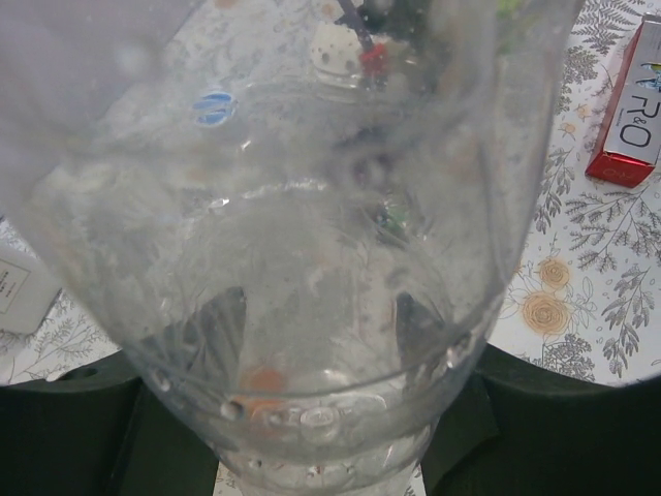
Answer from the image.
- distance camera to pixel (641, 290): 369mm
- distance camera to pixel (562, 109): 456mm
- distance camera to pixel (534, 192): 419mm
